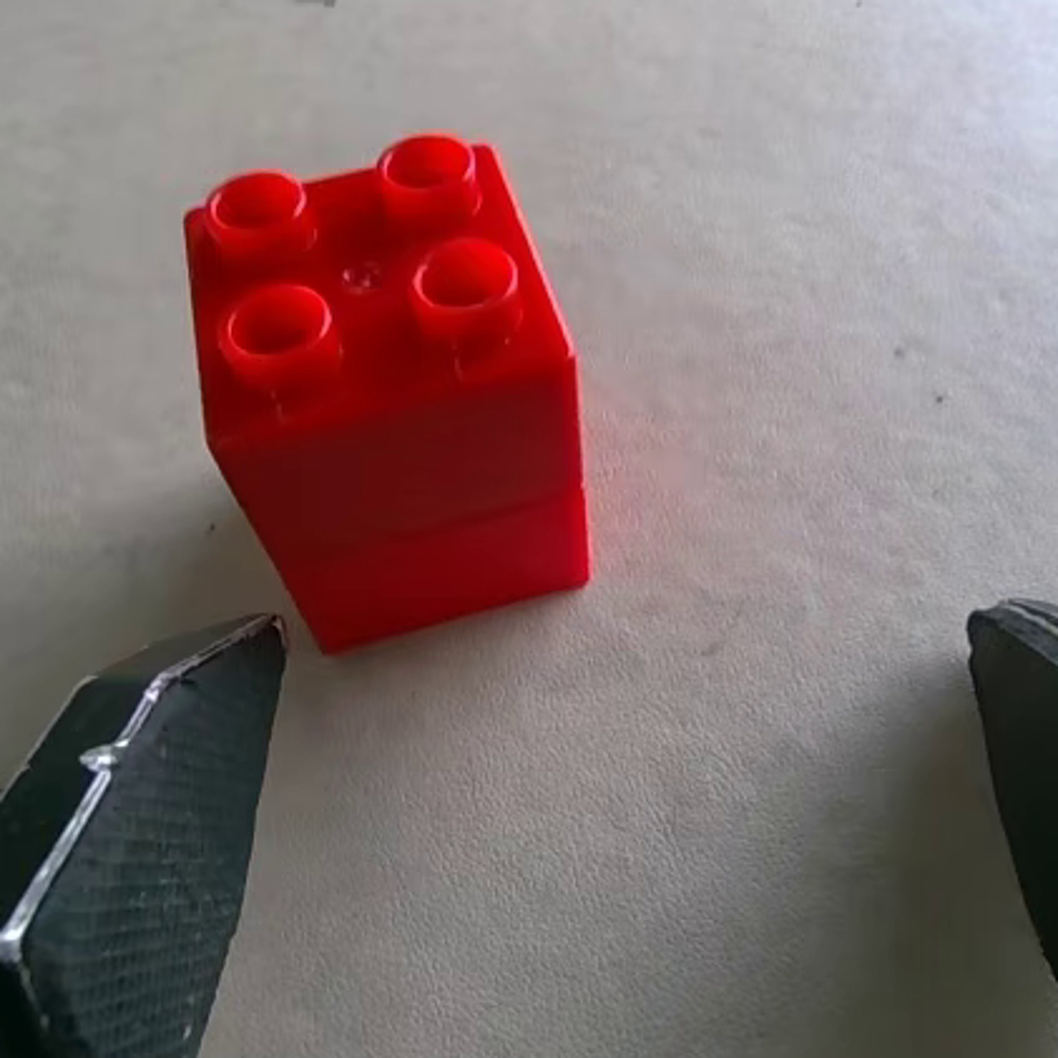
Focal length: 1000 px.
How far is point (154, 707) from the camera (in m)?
0.07
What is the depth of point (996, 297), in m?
0.12
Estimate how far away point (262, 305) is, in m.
0.08
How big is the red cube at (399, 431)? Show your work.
Real span ≈ 4.5 cm
Opposite edges: (332, 177), (449, 616)
Span in pixels = √((449 - 332)² + (616 - 177)²) = 454 px
